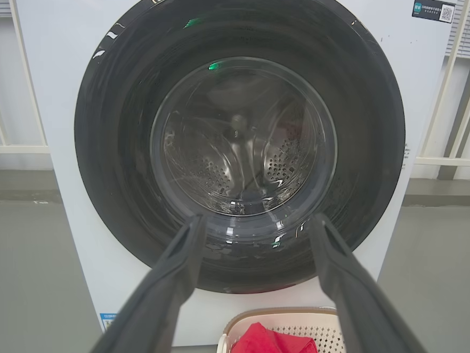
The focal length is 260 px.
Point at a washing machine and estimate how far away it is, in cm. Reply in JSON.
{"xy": [234, 103], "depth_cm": 40.7}
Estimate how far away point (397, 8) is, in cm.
35.5
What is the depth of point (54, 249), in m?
0.824
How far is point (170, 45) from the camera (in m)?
0.323
